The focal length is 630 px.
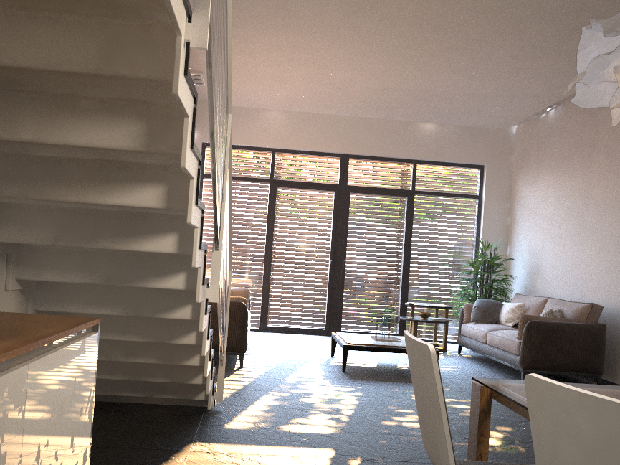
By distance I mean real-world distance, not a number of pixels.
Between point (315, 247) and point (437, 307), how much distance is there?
7.11ft

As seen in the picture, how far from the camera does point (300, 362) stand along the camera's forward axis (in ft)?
23.6

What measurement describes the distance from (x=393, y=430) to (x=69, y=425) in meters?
2.93

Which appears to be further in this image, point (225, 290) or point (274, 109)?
point (274, 109)

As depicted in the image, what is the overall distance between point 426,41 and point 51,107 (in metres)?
4.97

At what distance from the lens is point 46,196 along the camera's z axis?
2.42 m

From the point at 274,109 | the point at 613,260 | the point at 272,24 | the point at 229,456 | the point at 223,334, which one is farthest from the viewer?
the point at 274,109

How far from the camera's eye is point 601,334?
6.83m

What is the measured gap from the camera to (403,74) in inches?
298

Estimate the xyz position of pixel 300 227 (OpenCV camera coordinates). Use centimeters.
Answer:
(-15, -7, 1017)

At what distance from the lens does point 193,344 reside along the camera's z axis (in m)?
3.59

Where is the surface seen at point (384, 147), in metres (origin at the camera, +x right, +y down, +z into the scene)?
(1.18, -1.35, 10.15)

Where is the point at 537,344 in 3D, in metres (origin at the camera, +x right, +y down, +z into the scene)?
(2.43, 1.20, 6.76)

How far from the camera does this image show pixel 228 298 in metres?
4.76

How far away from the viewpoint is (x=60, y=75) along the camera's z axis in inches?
75.1

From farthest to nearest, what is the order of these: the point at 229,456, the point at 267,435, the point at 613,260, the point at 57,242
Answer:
1. the point at 613,260
2. the point at 267,435
3. the point at 229,456
4. the point at 57,242

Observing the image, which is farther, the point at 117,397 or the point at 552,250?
the point at 552,250

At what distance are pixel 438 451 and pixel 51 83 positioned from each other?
167 centimetres

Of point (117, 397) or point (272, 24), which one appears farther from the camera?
point (272, 24)

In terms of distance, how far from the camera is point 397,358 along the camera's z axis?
8056mm

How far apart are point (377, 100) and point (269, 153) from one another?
7.11ft

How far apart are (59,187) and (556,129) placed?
7896mm

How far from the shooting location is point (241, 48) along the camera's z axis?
700 cm
